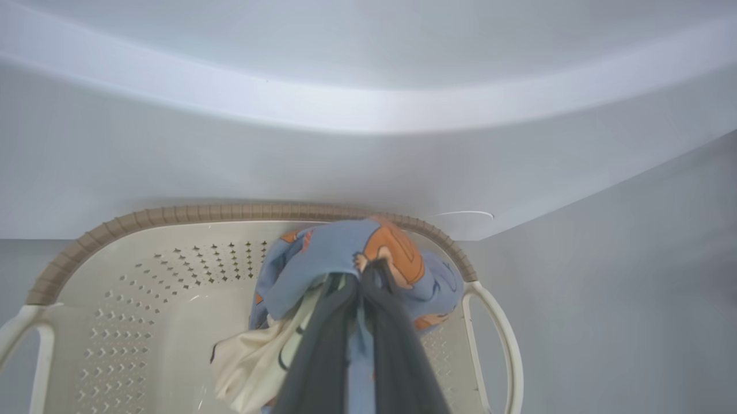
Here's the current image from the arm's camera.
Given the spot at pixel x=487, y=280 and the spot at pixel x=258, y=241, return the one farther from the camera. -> The spot at pixel x=487, y=280.
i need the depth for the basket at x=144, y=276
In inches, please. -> Approx. 7.8 inches.
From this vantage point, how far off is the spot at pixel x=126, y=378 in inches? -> Approx. 8.0 inches.
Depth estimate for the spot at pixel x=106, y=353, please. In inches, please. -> Approx. 7.3 inches.
